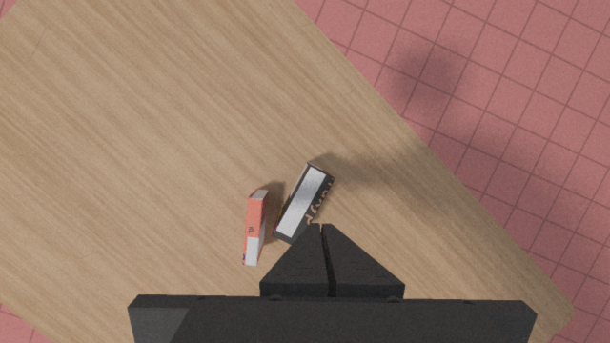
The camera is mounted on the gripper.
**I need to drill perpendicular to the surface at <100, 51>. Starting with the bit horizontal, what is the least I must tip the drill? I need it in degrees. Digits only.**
90

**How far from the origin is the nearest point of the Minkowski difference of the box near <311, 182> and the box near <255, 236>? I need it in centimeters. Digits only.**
1.0

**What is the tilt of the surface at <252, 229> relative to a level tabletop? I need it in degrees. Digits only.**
0

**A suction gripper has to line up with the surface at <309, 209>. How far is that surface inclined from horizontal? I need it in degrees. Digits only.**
0

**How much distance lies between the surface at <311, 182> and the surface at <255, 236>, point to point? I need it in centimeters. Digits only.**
6.2

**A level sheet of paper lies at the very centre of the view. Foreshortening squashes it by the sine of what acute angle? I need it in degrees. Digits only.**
84

